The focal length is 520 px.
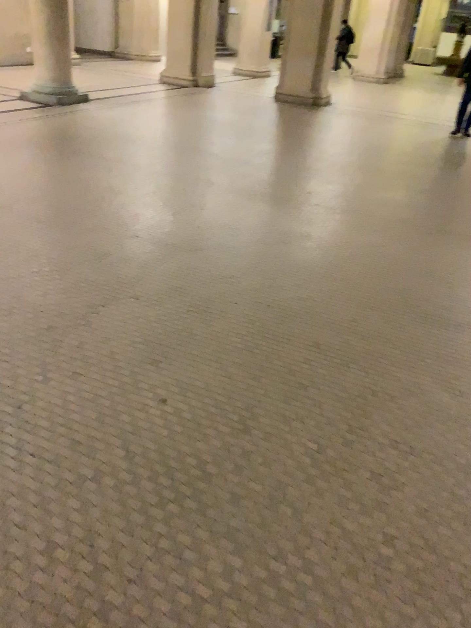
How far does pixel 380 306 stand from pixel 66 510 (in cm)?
197

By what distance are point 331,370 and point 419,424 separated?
0.44m

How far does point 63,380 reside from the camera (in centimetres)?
209

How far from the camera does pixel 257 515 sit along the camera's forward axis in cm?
160

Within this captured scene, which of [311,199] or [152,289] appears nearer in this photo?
[152,289]

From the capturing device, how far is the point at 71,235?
3381 mm

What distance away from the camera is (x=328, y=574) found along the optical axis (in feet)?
4.76

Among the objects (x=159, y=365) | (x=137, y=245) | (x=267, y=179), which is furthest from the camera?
(x=267, y=179)

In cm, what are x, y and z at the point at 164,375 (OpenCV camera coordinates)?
(-29, 29, 218)

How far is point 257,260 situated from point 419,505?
192cm

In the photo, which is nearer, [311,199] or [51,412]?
[51,412]

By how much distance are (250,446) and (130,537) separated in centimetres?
53

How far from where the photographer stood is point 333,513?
1642mm

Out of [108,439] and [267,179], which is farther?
[267,179]

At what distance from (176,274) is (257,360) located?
91 cm

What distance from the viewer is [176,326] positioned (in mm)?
2518

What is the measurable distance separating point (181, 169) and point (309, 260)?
2136 millimetres

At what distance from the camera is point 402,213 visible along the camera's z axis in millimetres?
4449

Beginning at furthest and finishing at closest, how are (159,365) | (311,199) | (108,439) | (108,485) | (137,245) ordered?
(311,199), (137,245), (159,365), (108,439), (108,485)

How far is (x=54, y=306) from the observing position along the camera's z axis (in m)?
2.59

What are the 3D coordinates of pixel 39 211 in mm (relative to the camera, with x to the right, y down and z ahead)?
(-1400, -689, 3732)

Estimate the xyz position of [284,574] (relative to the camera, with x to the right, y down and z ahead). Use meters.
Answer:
(0.14, 0.74, 1.44)

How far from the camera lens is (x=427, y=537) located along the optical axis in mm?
1598
